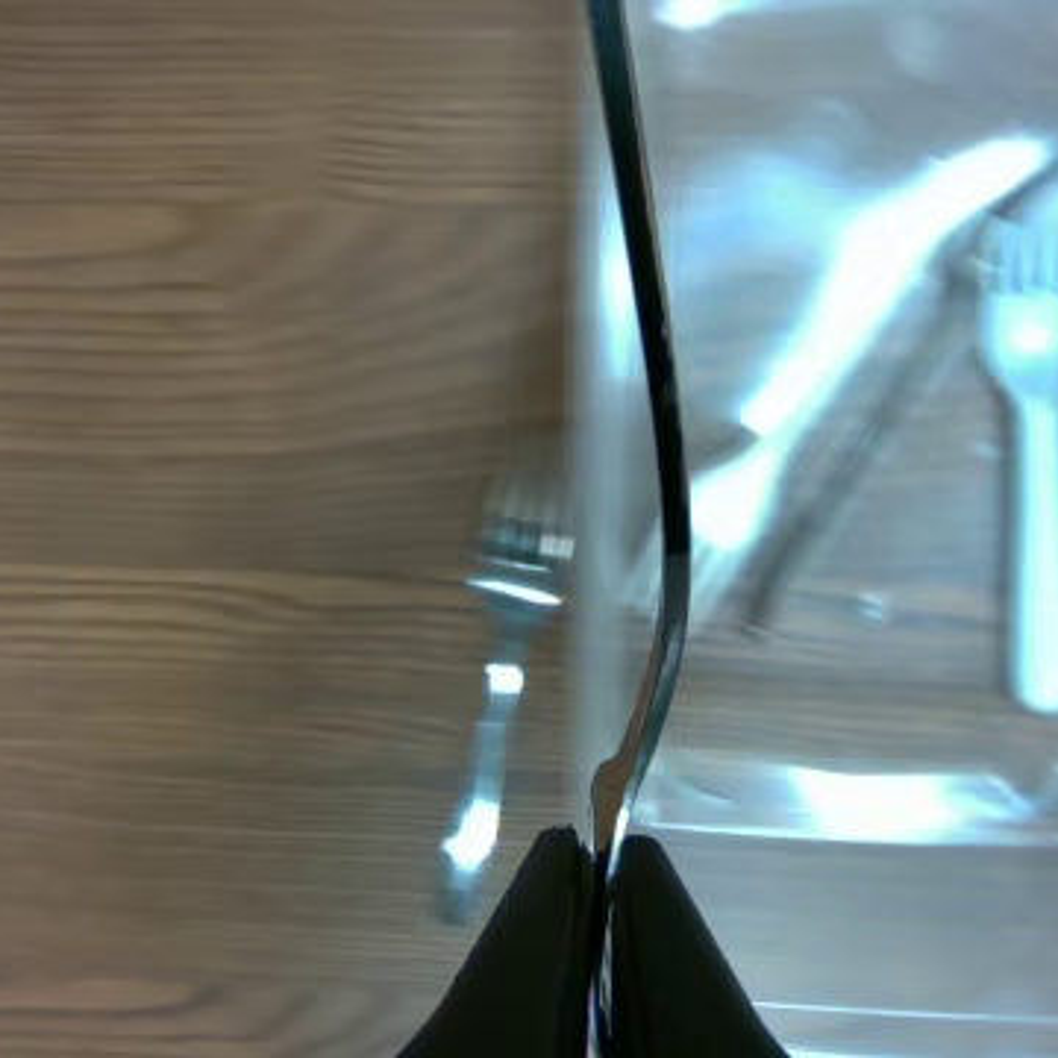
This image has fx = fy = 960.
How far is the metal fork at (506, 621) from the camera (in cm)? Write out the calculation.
Real size ≈ 17.3 cm
Opposite edges: (441, 909), (546, 451)
Apparent size = √((546 - 441)² + (909 - 451)²) = 470 px
Depth = focal length × real size / apparent size = 960 × 17.3 / 470 = 35.3 cm
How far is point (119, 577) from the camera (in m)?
0.337
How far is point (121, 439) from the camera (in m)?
0.329
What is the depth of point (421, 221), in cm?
31.2
